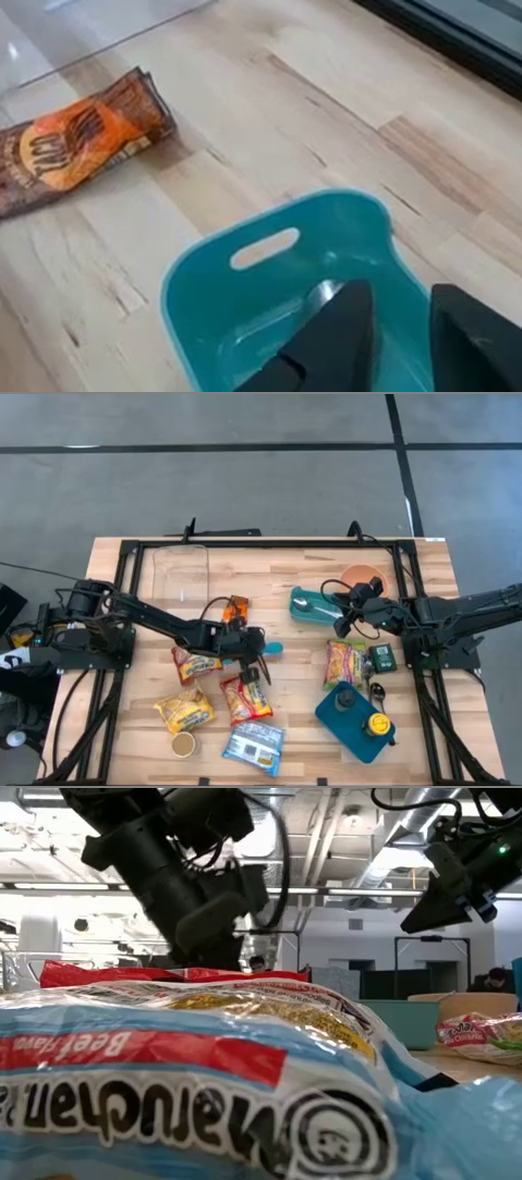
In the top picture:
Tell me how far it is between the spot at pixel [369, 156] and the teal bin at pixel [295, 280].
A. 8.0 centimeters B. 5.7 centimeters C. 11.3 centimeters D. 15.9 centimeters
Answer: C. 11.3 centimeters
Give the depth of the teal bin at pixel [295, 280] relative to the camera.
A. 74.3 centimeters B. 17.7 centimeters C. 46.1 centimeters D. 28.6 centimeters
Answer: D. 28.6 centimeters
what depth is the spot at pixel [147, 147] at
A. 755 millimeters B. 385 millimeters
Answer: B. 385 millimeters
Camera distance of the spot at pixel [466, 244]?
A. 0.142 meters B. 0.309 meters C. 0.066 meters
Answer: B. 0.309 meters
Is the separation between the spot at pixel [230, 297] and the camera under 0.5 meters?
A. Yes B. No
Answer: A. Yes
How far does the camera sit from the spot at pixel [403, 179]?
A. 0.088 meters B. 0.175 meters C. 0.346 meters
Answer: C. 0.346 meters
